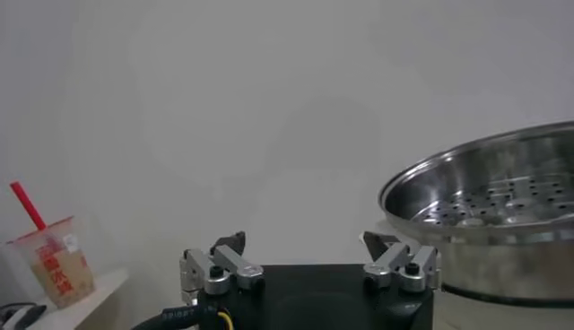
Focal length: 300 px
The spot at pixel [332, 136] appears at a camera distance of 616 mm.
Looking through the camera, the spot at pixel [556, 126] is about 399 mm away.
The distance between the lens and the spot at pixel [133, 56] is 579 mm.
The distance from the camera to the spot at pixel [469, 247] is 257 mm.
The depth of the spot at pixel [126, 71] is 583 mm.
